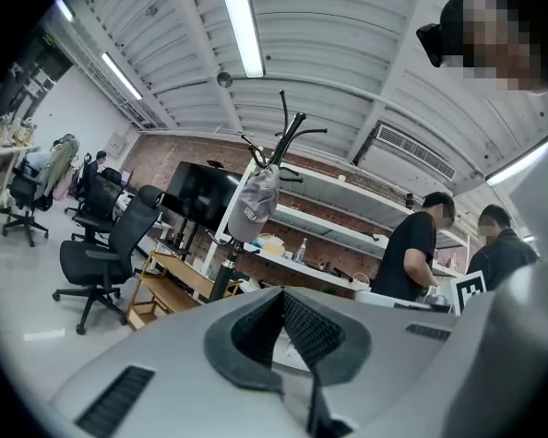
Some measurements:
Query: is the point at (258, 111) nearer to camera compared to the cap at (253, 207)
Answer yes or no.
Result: no
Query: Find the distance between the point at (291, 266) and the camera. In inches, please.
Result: 41.5 in
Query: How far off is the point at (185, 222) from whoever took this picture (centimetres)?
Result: 165.3 cm
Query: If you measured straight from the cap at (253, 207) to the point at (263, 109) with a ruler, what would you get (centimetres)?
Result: 213.5 cm
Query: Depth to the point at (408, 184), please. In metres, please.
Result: 1.511 m
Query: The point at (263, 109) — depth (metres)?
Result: 1.783 m
